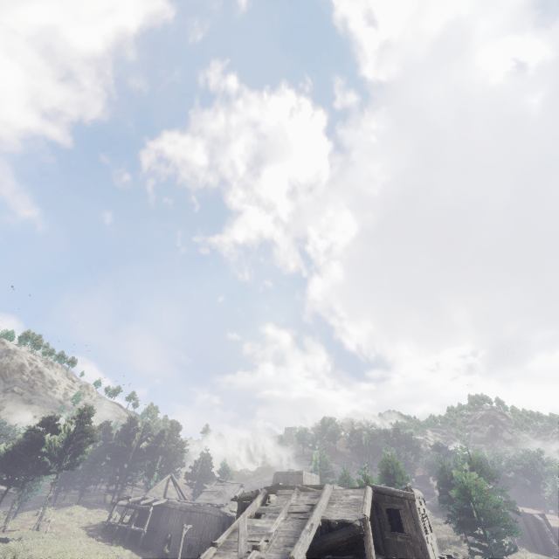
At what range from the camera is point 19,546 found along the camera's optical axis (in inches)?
843

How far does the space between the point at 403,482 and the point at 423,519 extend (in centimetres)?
2038

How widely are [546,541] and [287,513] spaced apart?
50002mm

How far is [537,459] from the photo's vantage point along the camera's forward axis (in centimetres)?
6556

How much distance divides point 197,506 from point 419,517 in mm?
33894

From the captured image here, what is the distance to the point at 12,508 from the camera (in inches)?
1319

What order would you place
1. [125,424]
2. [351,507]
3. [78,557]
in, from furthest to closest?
[125,424]
[78,557]
[351,507]

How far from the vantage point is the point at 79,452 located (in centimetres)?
3806

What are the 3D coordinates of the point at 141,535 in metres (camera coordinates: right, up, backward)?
(-17.44, -32.50, -35.44)

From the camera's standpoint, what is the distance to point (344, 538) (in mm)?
13758

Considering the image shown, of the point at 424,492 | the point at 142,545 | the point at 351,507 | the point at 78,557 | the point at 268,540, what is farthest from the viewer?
the point at 424,492

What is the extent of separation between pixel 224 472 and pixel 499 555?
207 feet

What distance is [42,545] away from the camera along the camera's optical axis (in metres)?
21.8

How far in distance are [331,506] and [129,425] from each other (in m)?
69.1

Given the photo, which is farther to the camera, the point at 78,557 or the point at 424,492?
the point at 424,492

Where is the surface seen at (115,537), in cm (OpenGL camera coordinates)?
(-2181, -3437, -3722)

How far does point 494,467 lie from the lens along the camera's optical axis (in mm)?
67688

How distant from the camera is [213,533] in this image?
34.5m

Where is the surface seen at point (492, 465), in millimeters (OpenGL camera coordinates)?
(51791, -45410, -68062)

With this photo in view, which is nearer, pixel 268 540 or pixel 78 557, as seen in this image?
pixel 268 540

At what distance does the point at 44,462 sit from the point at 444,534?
199 ft

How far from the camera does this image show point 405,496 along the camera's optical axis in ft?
50.6

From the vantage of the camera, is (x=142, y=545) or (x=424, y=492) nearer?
(x=142, y=545)
